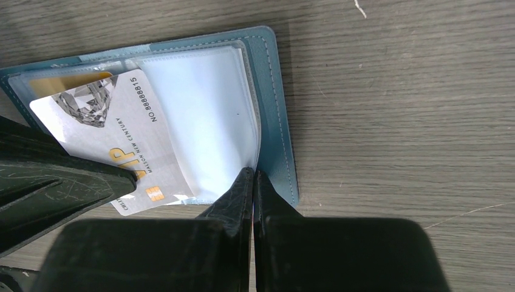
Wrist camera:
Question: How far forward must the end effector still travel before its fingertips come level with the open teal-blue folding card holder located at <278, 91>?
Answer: approximately 1.6 centimeters

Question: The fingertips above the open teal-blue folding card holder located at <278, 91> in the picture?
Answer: no

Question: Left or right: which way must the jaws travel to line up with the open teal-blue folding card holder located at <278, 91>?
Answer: right

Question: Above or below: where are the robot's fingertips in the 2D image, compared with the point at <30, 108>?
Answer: below

